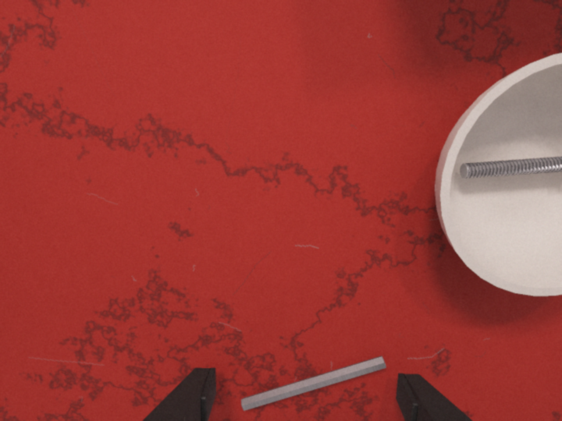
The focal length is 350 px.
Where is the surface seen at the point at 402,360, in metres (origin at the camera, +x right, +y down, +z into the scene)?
(0.057, 0.070, 0.165)

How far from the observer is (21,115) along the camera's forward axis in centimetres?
13.8

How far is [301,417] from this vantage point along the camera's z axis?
172 mm

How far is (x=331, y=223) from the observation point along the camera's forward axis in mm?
148

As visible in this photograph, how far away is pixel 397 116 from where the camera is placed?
0.452ft

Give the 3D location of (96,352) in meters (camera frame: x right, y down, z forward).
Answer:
(-0.085, 0.066, 0.163)

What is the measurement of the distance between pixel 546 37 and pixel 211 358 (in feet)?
0.621

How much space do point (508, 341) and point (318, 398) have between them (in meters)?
0.092

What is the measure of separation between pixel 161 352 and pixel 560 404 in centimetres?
19.2

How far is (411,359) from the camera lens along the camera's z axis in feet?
0.540

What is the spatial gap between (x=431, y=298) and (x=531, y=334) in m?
0.051

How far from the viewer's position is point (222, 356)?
164 mm

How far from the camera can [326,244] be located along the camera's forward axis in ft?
0.494

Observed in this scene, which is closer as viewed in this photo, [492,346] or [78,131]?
[78,131]

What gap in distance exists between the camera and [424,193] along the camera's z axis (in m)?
0.145
